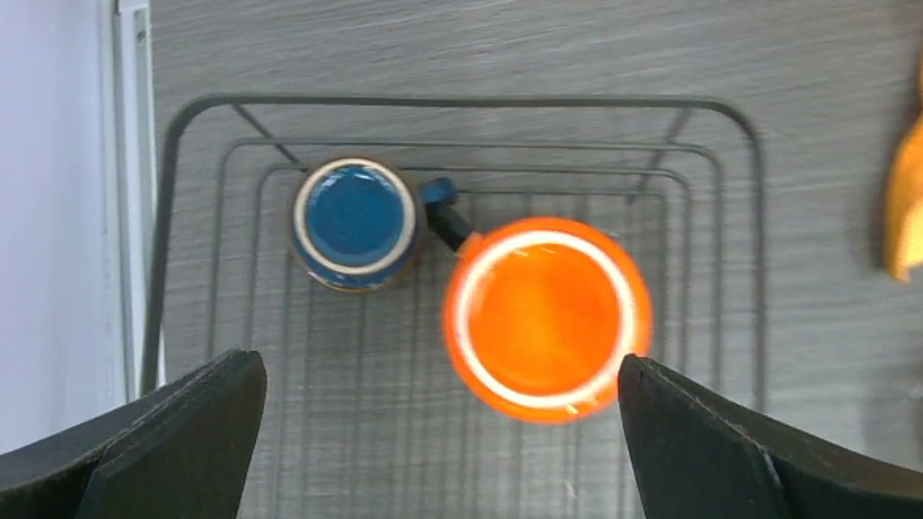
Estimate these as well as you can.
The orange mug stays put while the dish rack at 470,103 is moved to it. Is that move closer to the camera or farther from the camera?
Closer.
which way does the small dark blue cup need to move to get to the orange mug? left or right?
Right.
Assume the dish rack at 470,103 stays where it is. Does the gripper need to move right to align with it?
Yes.
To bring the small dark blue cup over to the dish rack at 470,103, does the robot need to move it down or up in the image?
Up.
